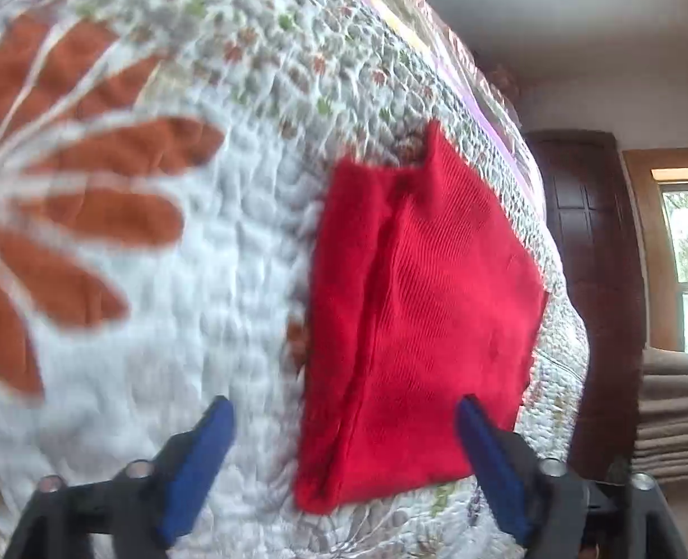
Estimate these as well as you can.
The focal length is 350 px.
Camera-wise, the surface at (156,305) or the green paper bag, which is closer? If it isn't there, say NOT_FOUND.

NOT_FOUND

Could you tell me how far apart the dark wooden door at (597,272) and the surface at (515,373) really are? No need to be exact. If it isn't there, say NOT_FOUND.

106 centimetres

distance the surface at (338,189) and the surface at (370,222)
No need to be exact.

3 centimetres

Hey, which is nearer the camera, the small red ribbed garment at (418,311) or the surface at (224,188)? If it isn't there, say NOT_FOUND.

The surface at (224,188)

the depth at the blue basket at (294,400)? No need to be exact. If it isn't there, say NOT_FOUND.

NOT_FOUND

